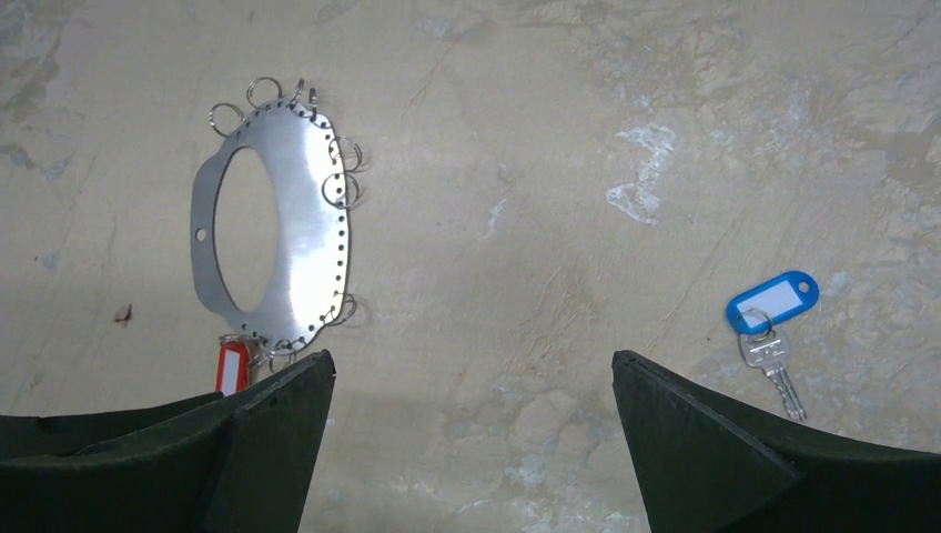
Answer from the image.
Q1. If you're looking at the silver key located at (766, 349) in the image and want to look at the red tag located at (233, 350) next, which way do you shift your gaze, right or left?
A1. Left

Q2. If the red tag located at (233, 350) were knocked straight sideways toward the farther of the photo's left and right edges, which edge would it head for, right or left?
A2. Right

